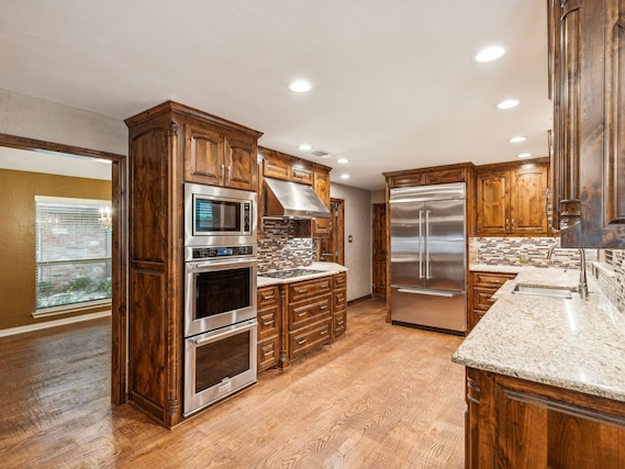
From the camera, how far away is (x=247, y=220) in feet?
9.88

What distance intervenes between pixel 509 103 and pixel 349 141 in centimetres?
148

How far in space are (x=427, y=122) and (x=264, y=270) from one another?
253 centimetres

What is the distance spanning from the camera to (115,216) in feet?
9.26

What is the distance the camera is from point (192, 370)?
8.49 feet

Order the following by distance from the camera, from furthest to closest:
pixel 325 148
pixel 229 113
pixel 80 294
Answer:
pixel 80 294
pixel 325 148
pixel 229 113

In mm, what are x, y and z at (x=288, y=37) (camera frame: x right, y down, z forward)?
(-121, -987, 1674)

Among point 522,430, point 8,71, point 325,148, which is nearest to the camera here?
point 522,430

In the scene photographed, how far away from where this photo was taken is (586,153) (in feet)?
3.16

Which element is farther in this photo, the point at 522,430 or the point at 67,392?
the point at 67,392

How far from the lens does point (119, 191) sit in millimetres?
2816

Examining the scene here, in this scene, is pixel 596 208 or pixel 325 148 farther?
pixel 325 148

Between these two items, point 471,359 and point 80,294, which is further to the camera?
point 80,294

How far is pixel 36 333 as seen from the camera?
4.80 metres

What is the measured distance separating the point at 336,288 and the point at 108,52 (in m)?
3.41

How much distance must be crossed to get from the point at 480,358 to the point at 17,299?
6043 millimetres

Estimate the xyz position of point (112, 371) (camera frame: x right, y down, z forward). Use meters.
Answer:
(-1.70, 1.17, 2.84)

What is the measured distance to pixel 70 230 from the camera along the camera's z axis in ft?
17.8

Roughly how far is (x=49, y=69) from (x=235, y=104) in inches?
44.3

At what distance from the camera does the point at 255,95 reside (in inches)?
93.1

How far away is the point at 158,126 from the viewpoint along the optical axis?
8.47 feet

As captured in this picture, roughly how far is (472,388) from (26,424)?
309 centimetres

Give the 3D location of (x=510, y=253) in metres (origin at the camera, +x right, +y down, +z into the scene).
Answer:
(2.96, 0.28, 5.00)
